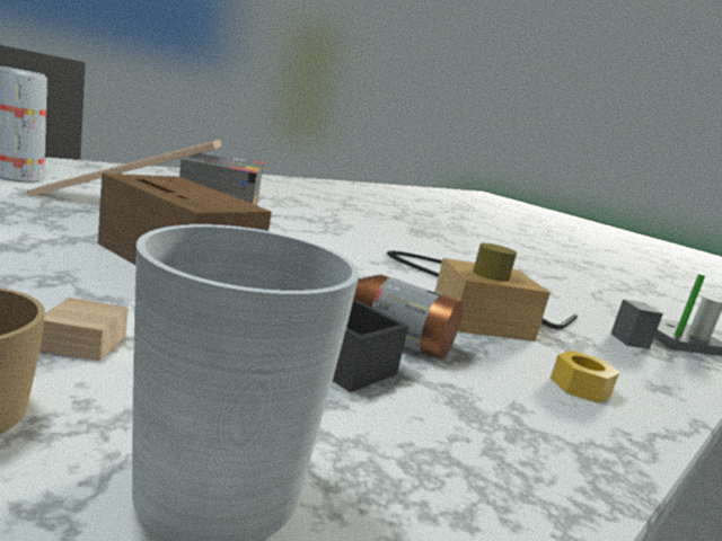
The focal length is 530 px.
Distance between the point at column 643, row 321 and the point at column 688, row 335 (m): 0.090
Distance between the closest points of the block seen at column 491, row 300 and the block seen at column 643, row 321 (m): 0.108
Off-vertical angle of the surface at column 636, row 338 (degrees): 1
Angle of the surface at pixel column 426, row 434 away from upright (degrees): 90
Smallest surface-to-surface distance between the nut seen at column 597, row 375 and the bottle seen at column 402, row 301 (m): 0.075
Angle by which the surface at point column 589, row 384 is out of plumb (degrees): 0
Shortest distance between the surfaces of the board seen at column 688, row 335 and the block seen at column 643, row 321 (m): 0.031
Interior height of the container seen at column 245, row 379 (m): 0.099
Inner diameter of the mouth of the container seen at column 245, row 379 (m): 0.075
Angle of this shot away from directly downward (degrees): 74
